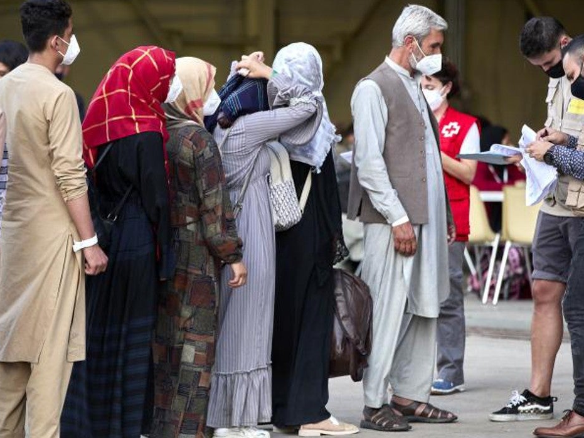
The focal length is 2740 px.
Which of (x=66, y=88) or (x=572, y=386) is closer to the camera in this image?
(x=66, y=88)

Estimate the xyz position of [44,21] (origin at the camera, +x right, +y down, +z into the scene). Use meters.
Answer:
(-0.90, -0.72, 9.98)

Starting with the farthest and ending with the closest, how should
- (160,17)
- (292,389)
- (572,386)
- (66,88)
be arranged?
(160,17)
(572,386)
(292,389)
(66,88)

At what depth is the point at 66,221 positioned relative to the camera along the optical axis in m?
9.89

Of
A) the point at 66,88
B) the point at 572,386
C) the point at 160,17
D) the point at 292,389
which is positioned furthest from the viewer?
the point at 160,17

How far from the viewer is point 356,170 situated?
12.3 m

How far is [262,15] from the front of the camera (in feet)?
104

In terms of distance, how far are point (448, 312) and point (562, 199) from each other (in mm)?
2637

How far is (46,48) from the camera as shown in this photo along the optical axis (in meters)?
10.0

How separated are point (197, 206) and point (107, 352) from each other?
753 mm

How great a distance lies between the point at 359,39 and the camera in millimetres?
33162

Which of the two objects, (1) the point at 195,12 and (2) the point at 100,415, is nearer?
(2) the point at 100,415

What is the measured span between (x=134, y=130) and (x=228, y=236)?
715mm

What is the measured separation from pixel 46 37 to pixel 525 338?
9.55 m

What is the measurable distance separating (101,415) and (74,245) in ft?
2.48

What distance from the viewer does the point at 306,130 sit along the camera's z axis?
11.6m

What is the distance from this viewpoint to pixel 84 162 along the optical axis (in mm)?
10128

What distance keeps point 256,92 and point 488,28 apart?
868 inches

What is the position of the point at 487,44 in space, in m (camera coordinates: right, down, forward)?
(2.38, -2.13, 33.45)

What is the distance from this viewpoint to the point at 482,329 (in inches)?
789

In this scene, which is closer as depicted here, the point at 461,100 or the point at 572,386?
the point at 572,386

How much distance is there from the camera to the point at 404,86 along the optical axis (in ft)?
40.5

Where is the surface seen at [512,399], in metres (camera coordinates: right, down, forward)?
(1.03, 0.84, 12.78)
